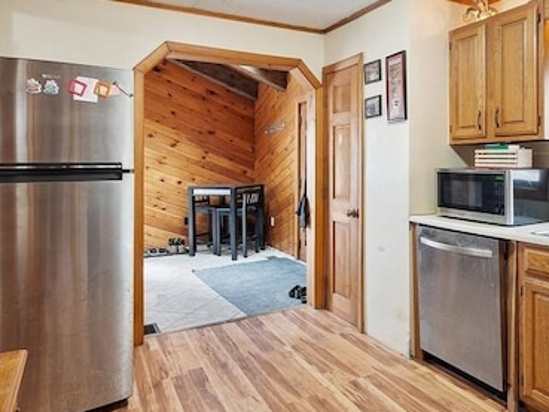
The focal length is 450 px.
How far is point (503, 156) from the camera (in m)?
2.701
